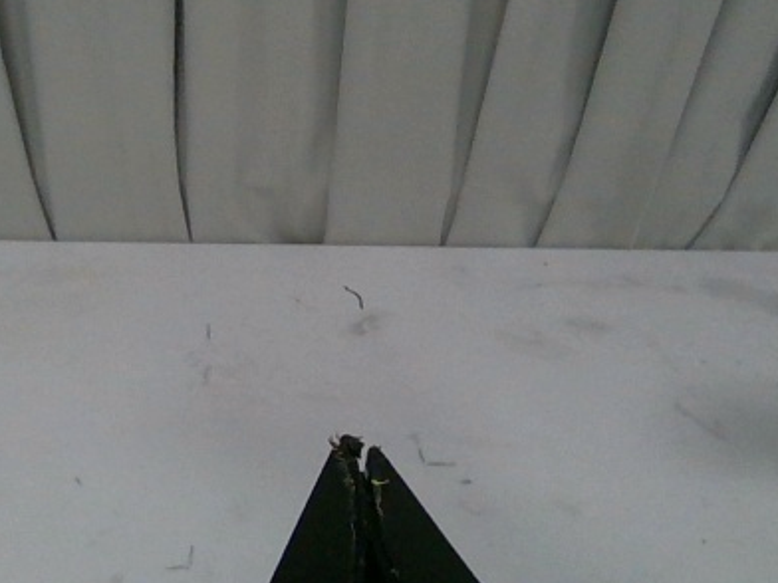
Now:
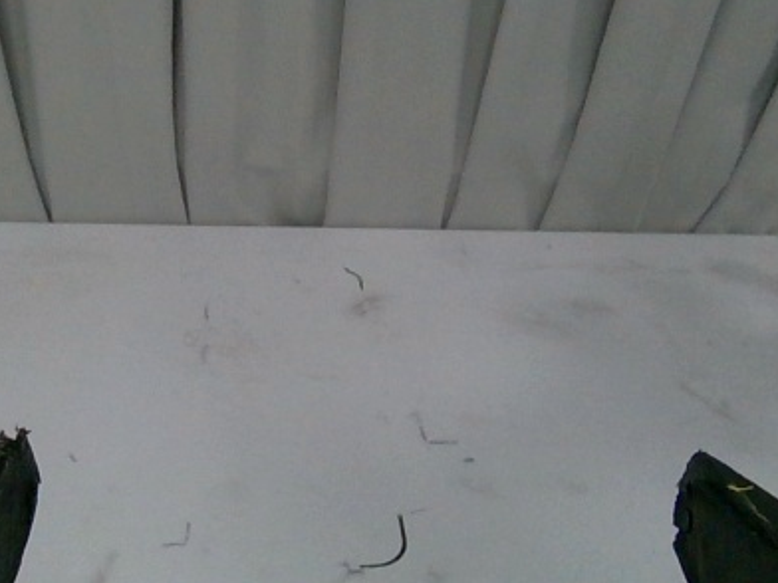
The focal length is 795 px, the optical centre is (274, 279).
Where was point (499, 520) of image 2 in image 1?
[495, 542]
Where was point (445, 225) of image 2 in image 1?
[444, 242]
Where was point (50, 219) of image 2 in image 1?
[54, 237]
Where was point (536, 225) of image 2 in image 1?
[534, 242]
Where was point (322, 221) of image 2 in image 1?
[322, 238]
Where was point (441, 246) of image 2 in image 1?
[440, 264]
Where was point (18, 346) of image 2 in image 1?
[24, 366]
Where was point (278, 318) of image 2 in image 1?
[279, 337]
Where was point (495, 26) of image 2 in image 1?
[492, 49]
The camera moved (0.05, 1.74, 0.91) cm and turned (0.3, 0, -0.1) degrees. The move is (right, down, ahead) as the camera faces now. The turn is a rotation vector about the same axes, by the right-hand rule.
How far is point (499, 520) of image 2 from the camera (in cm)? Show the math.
In image 1: (495, 542)
Lens distortion: small
With the camera's turn undone = (495, 542) rotated by (-0.3, 0, 0.1) degrees = (495, 547)
Shift in y = 547 − 520 = 27 px
Pixels from centre = 547 − 279 = 268 px
Depth = (focal length × move down − pixels from centre × move ahead) / shift = (795 × 1.74 − 268 × 0.91) / 27 = (1383.3 − 243.88) / 27 = 1139.42 / 27 = 42.2 cm
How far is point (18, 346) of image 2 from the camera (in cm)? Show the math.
In image 1: (24, 366)
Lens distortion: small
With the camera's turn undone = (24, 366) rotated by (-0.3, 0, 0.1) degrees = (24, 370)
Shift in y = 370 − 346 = 24 px
Pixels from centre = 370 − 279 = 91 px
Depth = (focal length × move down − pixels from centre × move ahead) / shift = (795 × 1.74 − 91 × 0.91) / 24 = (1383.3 − 82.81) / 24 = 1300.49 / 24 = 54.2 cm
